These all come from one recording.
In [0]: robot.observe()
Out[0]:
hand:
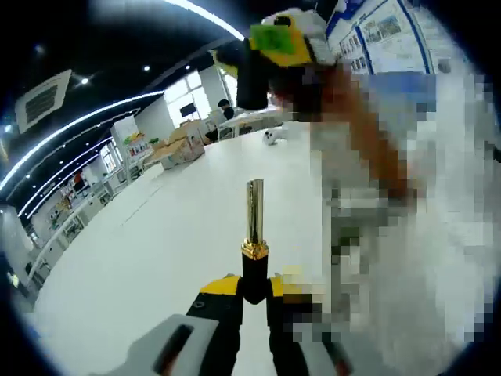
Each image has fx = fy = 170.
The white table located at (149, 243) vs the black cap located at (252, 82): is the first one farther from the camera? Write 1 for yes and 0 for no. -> 1
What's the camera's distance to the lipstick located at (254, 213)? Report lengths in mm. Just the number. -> 90
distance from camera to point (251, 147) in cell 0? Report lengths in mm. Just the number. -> 649
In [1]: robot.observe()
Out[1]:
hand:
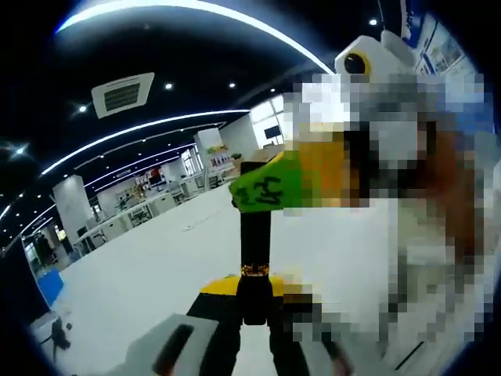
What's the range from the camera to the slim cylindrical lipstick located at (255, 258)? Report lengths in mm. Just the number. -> 87
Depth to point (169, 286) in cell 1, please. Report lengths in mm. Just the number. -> 263
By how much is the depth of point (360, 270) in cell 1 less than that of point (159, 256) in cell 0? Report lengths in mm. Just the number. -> 78
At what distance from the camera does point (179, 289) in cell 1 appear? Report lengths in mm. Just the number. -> 251
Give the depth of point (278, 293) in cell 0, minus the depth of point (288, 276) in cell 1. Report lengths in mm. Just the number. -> -145
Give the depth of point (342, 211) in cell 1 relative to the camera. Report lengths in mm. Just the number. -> 355
